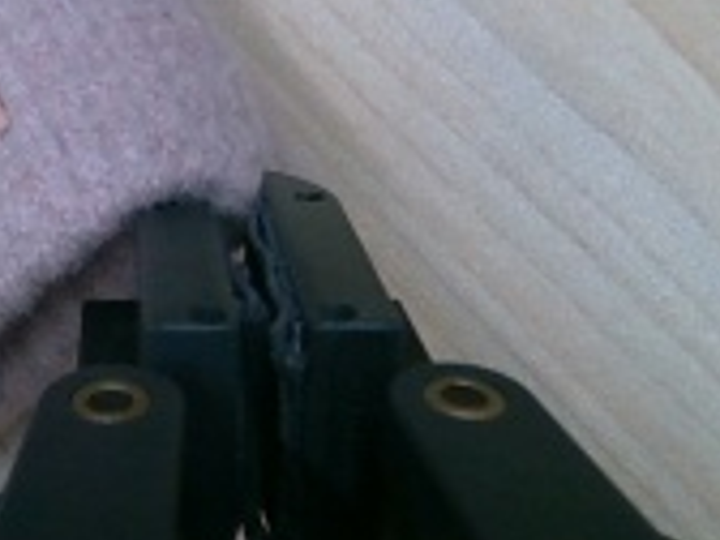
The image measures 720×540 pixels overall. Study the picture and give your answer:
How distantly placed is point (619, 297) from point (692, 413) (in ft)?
0.060

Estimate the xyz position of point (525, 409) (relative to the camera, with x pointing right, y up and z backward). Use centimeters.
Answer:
(1.2, -1.0, -7.4)

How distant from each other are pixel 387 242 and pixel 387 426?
7.0cm

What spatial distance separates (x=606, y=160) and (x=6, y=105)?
0.089 m

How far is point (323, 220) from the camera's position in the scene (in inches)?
3.73

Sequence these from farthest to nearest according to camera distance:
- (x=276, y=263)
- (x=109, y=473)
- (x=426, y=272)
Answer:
(x=426, y=272) > (x=276, y=263) > (x=109, y=473)

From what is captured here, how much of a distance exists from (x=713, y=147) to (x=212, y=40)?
0.079 meters

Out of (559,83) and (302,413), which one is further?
(559,83)

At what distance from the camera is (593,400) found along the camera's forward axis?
143mm

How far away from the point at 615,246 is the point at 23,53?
0.089 meters

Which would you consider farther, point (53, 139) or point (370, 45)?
point (370, 45)

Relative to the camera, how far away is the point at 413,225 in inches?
5.58

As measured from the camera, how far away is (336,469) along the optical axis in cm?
7.9

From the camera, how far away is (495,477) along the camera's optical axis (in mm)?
66

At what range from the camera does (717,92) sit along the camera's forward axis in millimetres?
151

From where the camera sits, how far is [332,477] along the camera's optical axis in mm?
80

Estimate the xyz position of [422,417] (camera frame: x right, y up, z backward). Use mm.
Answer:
(4, -11, -72)

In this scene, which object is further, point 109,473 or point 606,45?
point 606,45

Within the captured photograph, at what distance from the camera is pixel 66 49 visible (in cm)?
10.0

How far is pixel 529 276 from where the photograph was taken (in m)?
0.144

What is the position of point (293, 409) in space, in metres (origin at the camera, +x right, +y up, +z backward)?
(-0.006, -0.012, -0.080)

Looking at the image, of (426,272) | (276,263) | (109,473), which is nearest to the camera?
(109,473)

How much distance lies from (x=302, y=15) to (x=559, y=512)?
9.8cm
